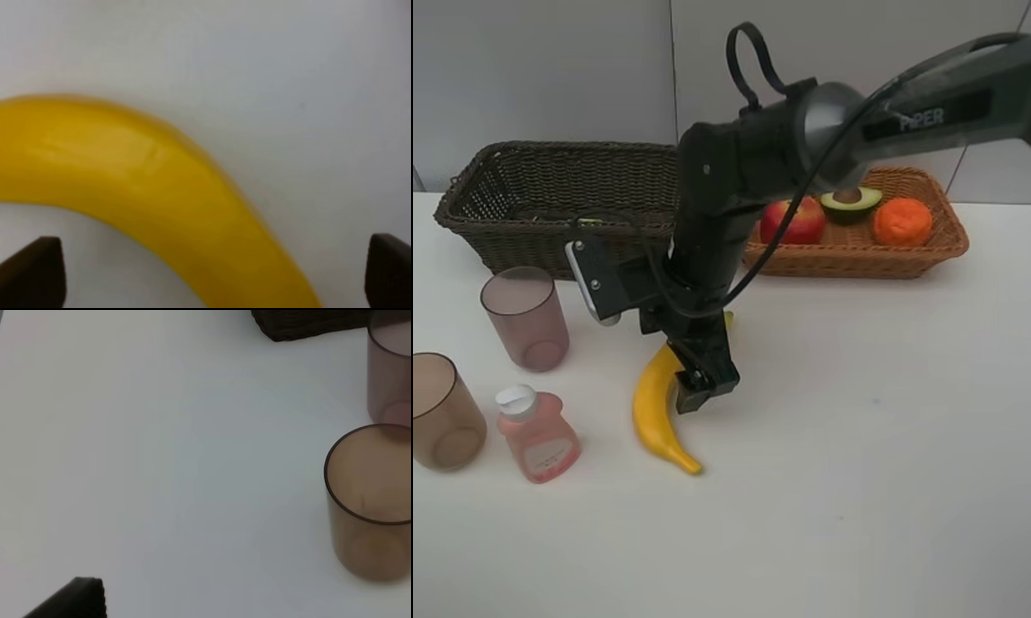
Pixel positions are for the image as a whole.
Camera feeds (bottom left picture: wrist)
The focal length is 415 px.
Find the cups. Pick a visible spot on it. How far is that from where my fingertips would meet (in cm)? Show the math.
Where the fingertips would meet: at (276, 595), depth ≈ 10.2 cm
Cups: at (388, 498), depth ≈ 30.0 cm
Forward = object depth - fingertip depth = 30.0 - 10.2 = 19.8 cm
Right of the fingertips ≈ 9.2 cm
Down from the fingertips ≈ 0.1 cm
Straight-line distance = √(forward² + right² + down²) = √(19.8² + 9.2² + 0.1²) = 21.8 cm
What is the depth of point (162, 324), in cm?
47.8
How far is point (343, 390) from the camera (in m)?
0.395
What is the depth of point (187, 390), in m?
0.417
